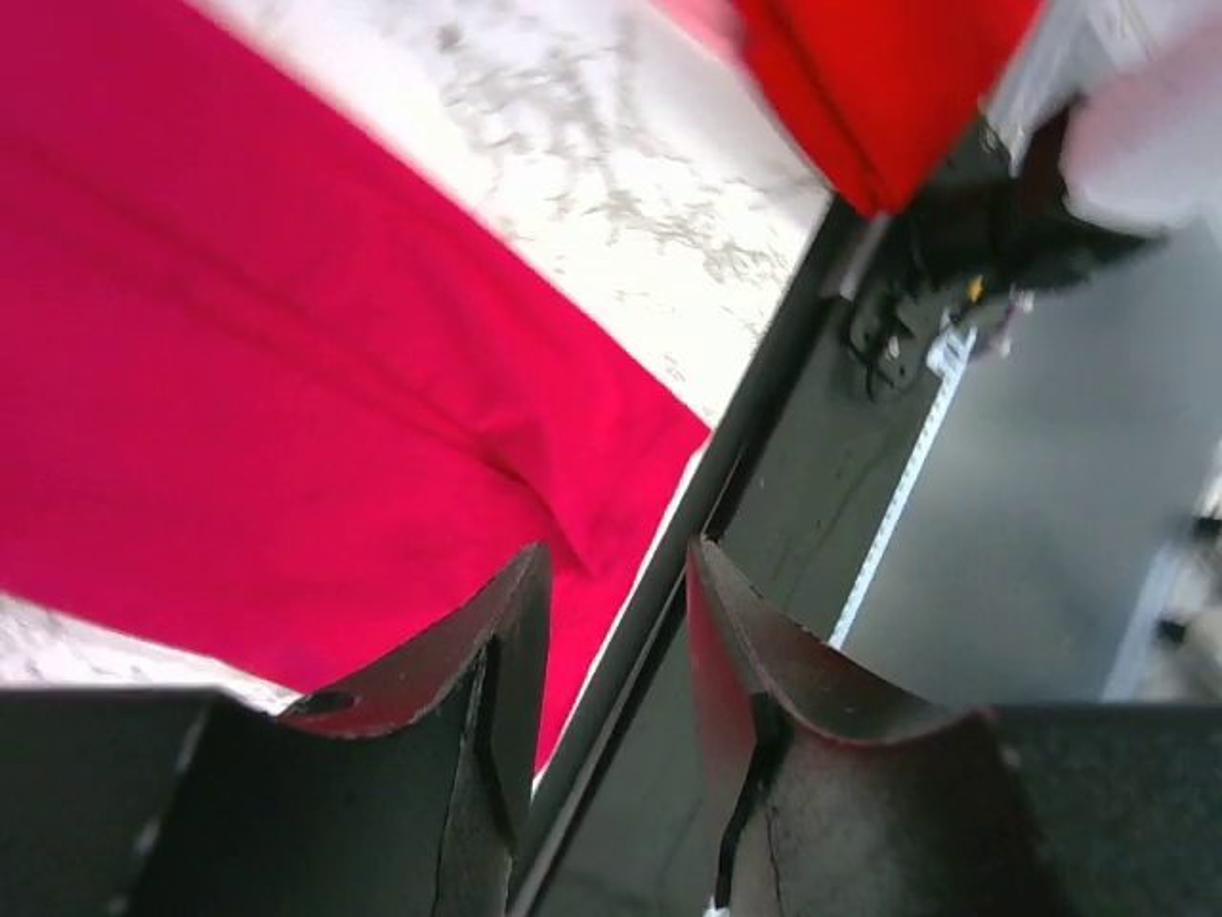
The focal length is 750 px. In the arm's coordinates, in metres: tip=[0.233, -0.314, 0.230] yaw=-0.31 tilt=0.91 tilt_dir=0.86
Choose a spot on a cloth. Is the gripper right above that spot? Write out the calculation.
Cloth: pixel (298, 402)
Spot straight below the gripper: (405, 476)
Gap right in the picture ≈ -0.045 m
Gap up in the picture ≈ 0.034 m
Picture right, in the arm's axes = (cos(yaw), sin(yaw)) = (cos(-0.31), sin(-0.31)) = (0.952, -0.305)
Picture up, in the arm's axes = (-sin(yaw), cos(yaw)) = (0.305, 0.952)
Move = gap right × picture right + gap up × picture up = -0.045 × (0.952, -0.305) + 0.034 × (0.305, 0.952) = (-0.032, 0.046) m
Goal = tip + move = (0.233, -0.314) + (-0.032, 0.046) = (0.201, -0.268) m
Distance to move = √((-0.032)² + 0.046²) = 0.056 m
Lined up (within 0.02 m)? 0.056 ≥ 0.02, so no
